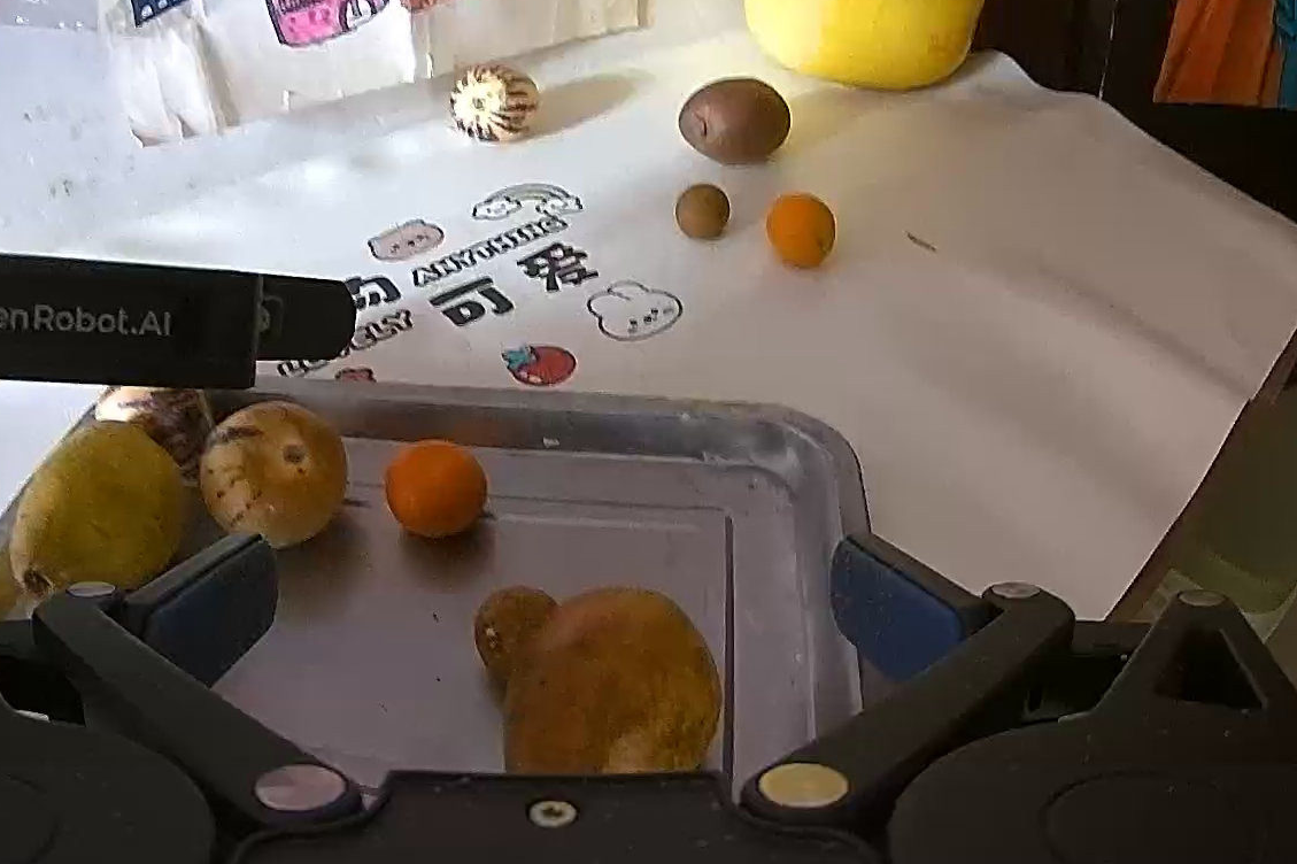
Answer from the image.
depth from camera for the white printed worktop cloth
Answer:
About 0.394 m from the camera.
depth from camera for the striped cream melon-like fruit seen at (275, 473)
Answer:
About 0.264 m from the camera.
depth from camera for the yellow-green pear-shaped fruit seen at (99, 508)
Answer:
About 0.238 m from the camera.
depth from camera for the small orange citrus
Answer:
About 0.275 m from the camera.
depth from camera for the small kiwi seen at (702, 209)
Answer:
About 0.418 m from the camera.
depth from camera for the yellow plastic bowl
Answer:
About 0.502 m from the camera.
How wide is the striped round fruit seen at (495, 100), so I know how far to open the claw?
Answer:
Looks like 0.052 m.
